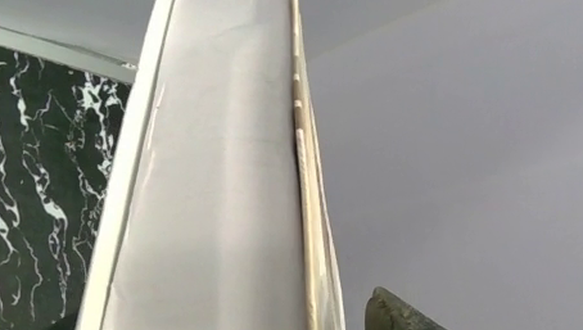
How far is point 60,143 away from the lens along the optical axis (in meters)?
0.600

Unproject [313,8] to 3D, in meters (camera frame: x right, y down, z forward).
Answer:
(0.026, -0.192, 0.715)

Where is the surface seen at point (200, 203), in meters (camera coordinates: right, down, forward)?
(-0.019, 0.008, 0.115)

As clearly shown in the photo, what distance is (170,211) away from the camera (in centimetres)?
11.5

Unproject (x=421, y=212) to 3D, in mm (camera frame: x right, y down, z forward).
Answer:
(167, 63, 725)

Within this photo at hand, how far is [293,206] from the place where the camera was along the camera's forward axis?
0.113m

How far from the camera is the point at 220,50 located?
0.510 ft

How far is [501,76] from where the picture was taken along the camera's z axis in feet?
2.299

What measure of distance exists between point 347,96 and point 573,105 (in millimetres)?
285

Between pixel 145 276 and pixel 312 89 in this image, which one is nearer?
pixel 145 276

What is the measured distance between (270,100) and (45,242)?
48.4 cm

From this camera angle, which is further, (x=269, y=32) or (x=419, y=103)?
(x=419, y=103)

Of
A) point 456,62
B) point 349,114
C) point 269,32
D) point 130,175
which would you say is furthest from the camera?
point 349,114

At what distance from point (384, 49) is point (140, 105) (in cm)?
68.0

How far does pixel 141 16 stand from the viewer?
0.645 metres

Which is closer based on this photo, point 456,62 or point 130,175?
point 130,175

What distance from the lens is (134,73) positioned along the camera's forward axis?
2.398 feet

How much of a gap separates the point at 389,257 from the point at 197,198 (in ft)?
2.129

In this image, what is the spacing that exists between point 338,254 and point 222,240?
0.681 m

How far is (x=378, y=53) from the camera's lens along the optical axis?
0.791 metres

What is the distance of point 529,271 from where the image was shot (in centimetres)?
64.9

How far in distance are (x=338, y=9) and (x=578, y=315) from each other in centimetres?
46.1

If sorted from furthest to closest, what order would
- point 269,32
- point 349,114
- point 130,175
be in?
point 349,114
point 269,32
point 130,175
